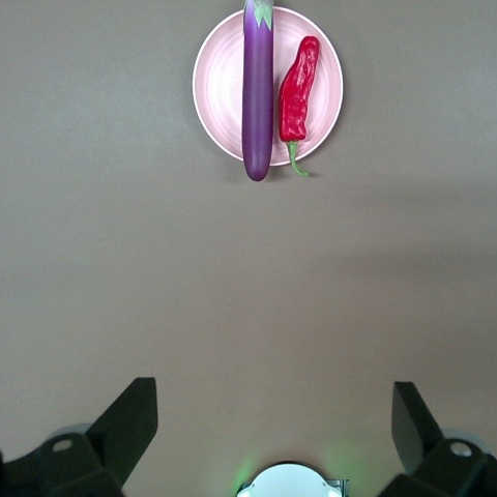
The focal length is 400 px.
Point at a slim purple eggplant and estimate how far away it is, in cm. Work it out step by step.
Position in the image: (259, 35)
Opposite edges: (242, 90), (272, 90)
Size in the image = 272 - 242 = 30 px
Physical size ≈ 3.8 cm
Depth = focal length · physical size / size in the image = 400 · 3.8 / 30 = 50.7 cm
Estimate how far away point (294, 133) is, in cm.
53.7
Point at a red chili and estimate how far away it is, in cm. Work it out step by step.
Position in the image: (298, 82)
Opposite edges: (290, 160), (302, 40)
Size in the image = √((302 - 290)² + (160 - 40)²) = 121 px
Physical size ≈ 15.3 cm
Depth = focal length · physical size / size in the image = 400 · 15.3 / 121 = 50.6 cm
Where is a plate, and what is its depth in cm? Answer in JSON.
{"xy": [217, 67], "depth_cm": 54.0}
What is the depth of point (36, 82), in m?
0.55
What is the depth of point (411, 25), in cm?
53.2
